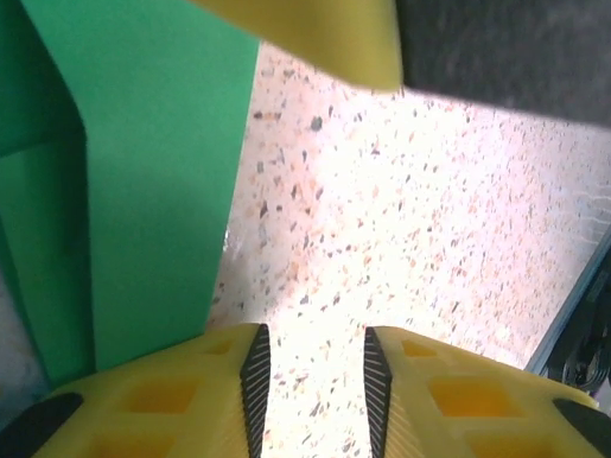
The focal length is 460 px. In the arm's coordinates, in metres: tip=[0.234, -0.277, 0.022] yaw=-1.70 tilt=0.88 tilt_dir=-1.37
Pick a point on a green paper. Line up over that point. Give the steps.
Green paper: at (18, 102)
Going straight down, the gripper lands at: (268, 323)
Error right in the image: about -0.044 m
Error up in the image: about 0.051 m
Image right, in the arm's axes = (cos(yaw), sin(yaw)) = (cos(-1.70), sin(-1.70)) = (-0.129, -0.992)
Image up, in the arm's axes = (-sin(yaw), cos(yaw)) = (0.992, -0.129)
Move = error right * image right + error up * image up = -0.044 * (-0.129, -0.992) + 0.051 * (0.992, -0.129) = (0.056, 0.037) m
Goal = tip + move = (0.234, -0.277) + (0.056, 0.037) = (0.290, -0.240) m
Distance to move = sqrt(0.056^2 + 0.037^2) = 0.067 m
Lined up before the move (within 0.02 m)? 0.067 >= 0.02, so no
